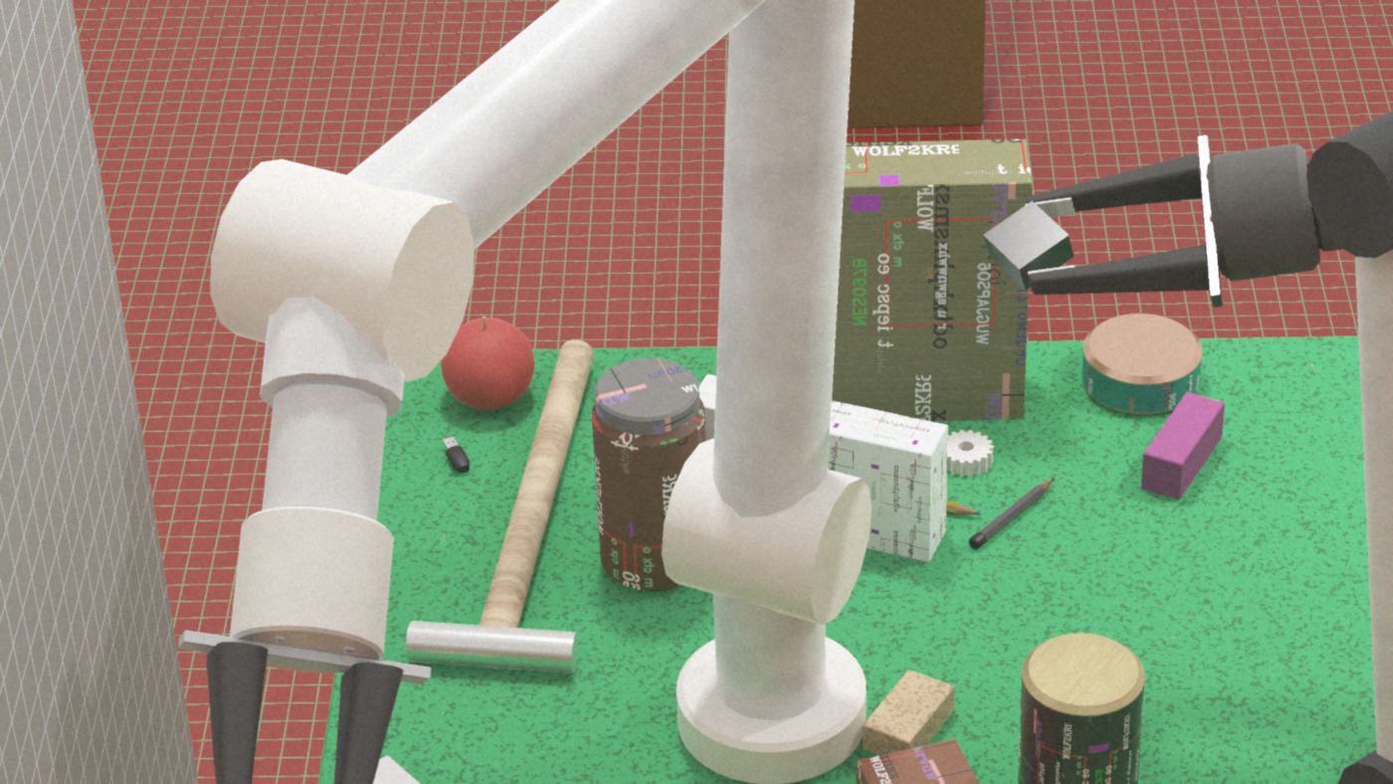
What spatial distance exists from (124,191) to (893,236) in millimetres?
1906

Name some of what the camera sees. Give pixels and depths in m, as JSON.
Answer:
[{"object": "pencil", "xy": [1009, 514], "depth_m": 2.329}, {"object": "hammer", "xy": [519, 551], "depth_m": 2.286}]

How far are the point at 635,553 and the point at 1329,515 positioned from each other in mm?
482

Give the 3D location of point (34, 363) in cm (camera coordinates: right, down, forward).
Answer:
(-43.4, -1.9, 222.3)

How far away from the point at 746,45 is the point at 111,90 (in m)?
2.468

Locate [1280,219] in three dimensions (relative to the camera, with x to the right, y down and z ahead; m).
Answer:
(0.345, -0.102, 2.002)

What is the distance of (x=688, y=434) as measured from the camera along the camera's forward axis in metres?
2.215

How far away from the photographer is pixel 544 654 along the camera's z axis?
2209mm

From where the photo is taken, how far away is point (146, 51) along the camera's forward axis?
14.150 ft

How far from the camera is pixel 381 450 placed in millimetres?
1668

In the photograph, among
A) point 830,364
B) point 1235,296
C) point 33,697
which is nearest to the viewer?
point 830,364

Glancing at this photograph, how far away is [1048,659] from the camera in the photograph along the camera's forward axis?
6.739 ft

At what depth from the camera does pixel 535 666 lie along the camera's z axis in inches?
87.15

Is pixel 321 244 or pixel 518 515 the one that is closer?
pixel 321 244

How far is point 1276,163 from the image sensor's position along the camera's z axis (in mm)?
2012

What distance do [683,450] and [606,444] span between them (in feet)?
0.165

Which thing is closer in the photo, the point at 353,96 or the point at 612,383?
the point at 612,383

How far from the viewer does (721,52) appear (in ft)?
14.000
